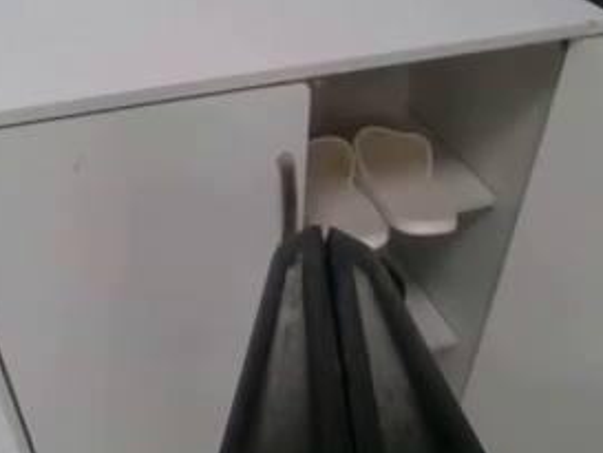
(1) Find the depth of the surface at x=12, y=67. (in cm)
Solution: 42.5 centimetres from the camera.
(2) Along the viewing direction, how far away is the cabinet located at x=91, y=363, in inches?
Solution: Depth: 20.3 inches.
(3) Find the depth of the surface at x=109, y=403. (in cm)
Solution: The surface at x=109, y=403 sits about 54.8 centimetres away.
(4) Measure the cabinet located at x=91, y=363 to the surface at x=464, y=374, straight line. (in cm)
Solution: About 43.0 centimetres, straight-line.
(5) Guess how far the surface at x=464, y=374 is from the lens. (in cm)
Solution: Estimated at 78.6 centimetres.
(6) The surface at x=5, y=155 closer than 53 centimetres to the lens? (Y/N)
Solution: Y
